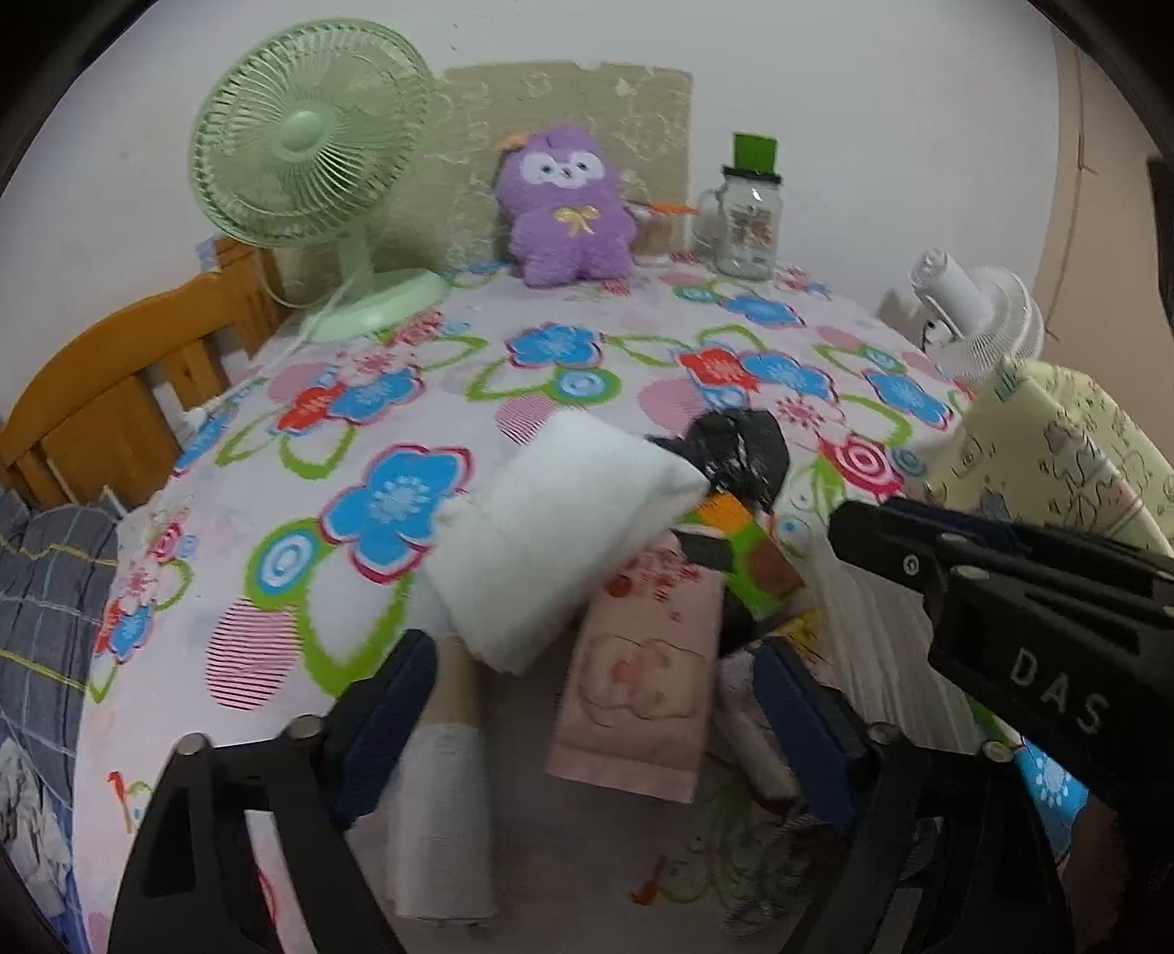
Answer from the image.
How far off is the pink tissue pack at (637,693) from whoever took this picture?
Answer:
approx. 4.5 inches
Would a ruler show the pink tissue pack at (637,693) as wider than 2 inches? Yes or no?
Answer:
no
